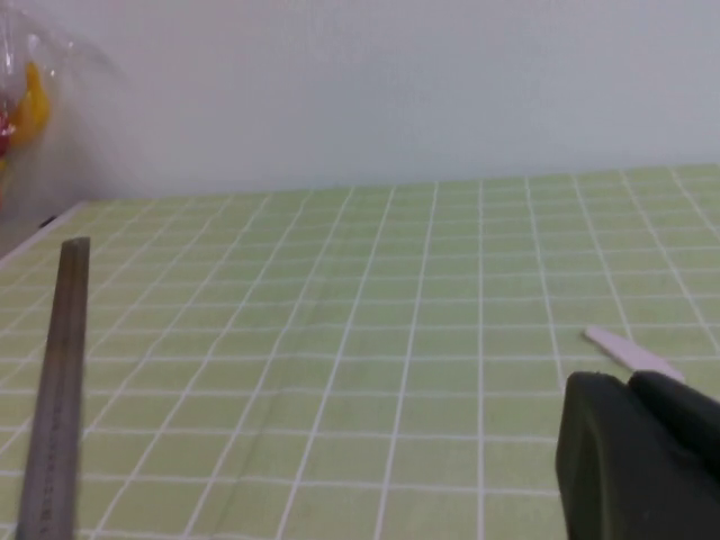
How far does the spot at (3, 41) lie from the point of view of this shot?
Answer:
Measured from the camera, the spot at (3, 41) is 70.0cm away.
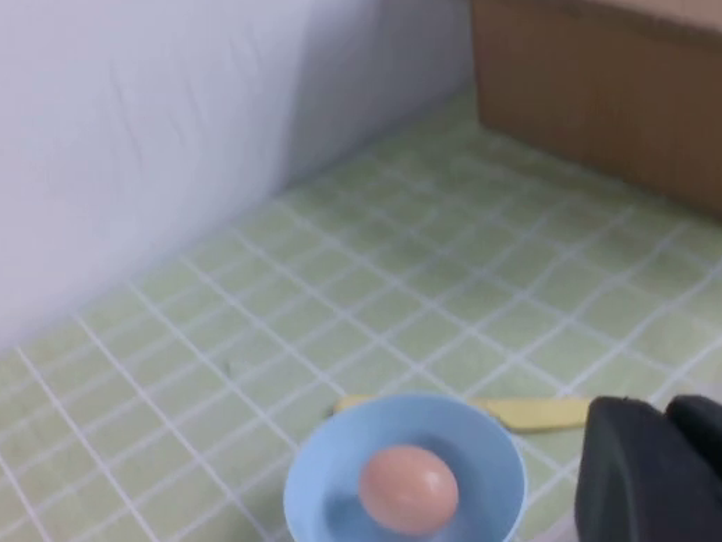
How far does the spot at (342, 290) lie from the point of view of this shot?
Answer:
Measured from the camera, the spot at (342, 290) is 61.1cm away.
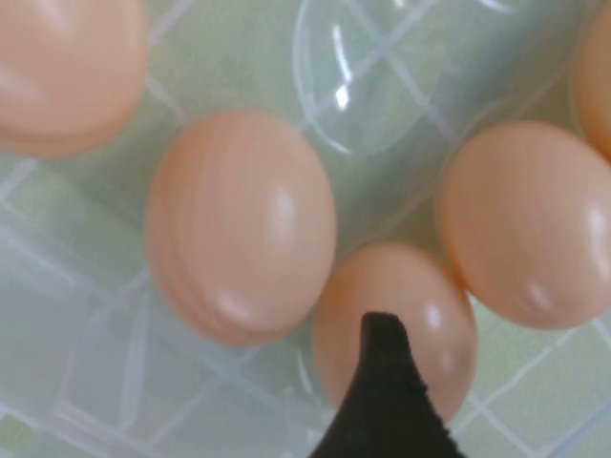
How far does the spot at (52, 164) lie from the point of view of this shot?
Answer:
Measured from the camera, the spot at (52, 164) is 13.3cm away.
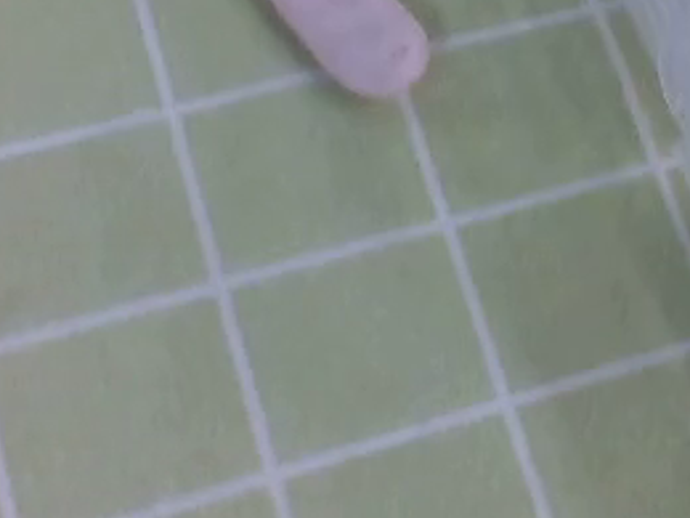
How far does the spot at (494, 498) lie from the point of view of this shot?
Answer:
Measured from the camera, the spot at (494, 498) is 29.8cm away.
